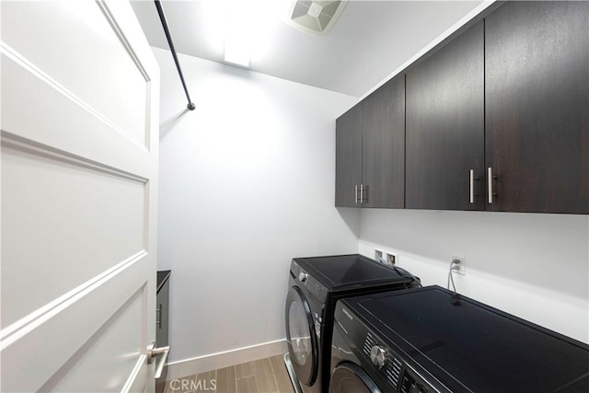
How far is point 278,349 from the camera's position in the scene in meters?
1.87

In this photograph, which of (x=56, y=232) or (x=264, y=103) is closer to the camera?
(x=56, y=232)

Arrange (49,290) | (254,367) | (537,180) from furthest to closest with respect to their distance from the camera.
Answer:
(254,367) → (537,180) → (49,290)

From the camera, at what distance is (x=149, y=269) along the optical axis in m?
0.84

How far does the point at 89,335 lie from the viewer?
18.1 inches

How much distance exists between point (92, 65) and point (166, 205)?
128 centimetres

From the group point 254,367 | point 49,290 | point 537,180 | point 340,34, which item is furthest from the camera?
point 254,367

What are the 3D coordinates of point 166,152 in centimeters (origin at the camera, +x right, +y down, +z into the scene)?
(-102, -35, 161)

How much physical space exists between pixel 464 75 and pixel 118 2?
1.33m

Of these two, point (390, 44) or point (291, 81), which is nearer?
point (390, 44)

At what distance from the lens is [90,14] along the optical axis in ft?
1.61

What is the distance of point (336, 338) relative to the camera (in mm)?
1021

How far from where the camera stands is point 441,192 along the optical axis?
1.03 meters

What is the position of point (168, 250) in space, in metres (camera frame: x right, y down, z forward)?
(-1.00, 0.43, 1.61)

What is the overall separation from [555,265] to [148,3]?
2507 mm

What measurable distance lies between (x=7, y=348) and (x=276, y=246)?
165 cm

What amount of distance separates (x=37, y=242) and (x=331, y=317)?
3.88ft

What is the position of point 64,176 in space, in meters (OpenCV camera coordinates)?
(-0.47, -0.04, 0.42)

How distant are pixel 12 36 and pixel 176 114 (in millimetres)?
1484

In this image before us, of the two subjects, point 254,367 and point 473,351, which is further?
point 254,367

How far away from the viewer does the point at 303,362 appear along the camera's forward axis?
136 centimetres

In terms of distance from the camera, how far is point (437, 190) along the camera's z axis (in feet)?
3.43

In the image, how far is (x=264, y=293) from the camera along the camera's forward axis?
6.06 ft
